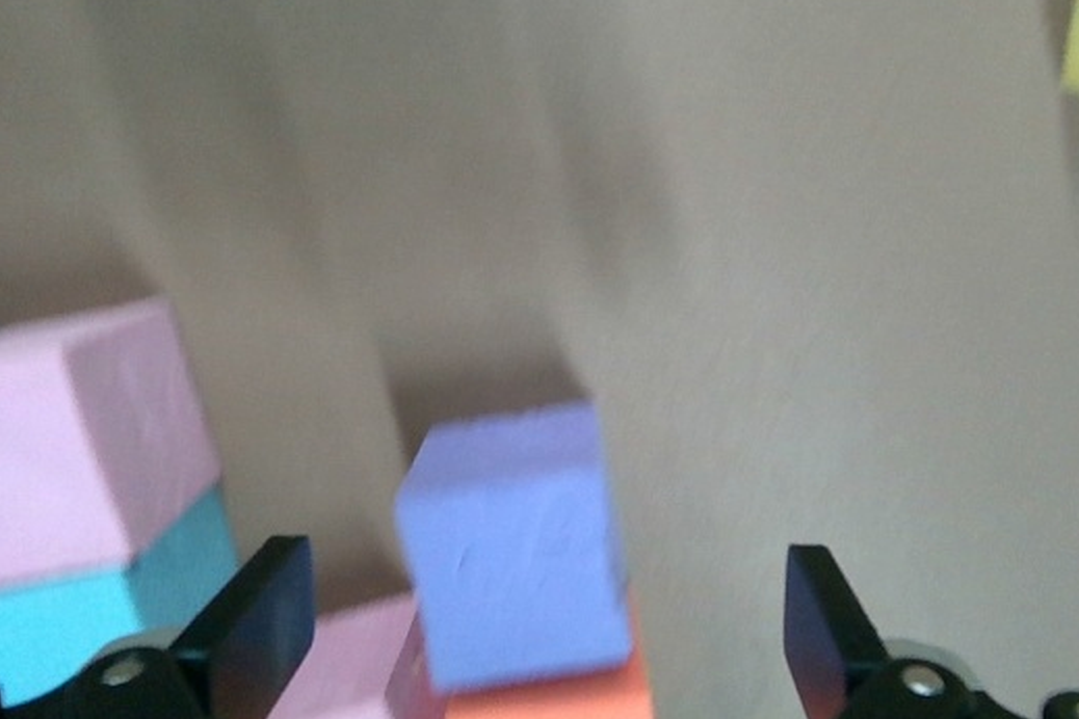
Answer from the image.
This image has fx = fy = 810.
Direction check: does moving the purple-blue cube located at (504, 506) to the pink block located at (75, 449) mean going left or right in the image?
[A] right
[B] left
[B]
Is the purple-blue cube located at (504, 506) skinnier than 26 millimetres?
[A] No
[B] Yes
[A]
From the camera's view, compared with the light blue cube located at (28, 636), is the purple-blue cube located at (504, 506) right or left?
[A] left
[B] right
[B]
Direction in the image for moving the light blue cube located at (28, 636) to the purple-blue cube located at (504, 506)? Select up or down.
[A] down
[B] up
[B]
